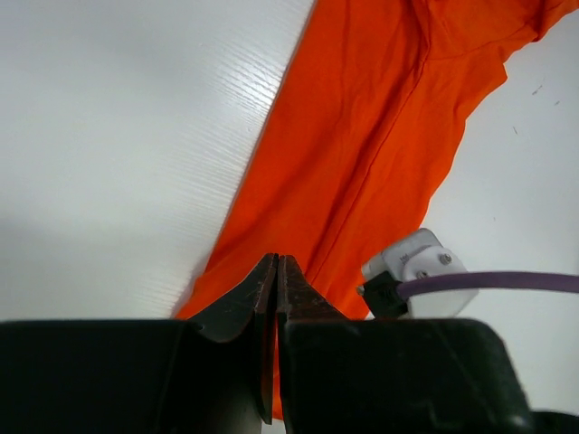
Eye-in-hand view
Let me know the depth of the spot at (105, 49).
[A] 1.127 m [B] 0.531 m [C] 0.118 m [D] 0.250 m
D
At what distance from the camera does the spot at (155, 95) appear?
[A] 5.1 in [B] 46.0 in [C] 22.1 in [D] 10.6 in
D
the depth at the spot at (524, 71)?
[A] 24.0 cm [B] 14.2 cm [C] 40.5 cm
C
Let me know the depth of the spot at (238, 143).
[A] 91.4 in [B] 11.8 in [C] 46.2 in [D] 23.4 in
B
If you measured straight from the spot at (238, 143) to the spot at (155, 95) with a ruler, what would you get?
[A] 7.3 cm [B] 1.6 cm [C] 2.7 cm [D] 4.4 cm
A
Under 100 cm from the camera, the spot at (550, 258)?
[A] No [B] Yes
B
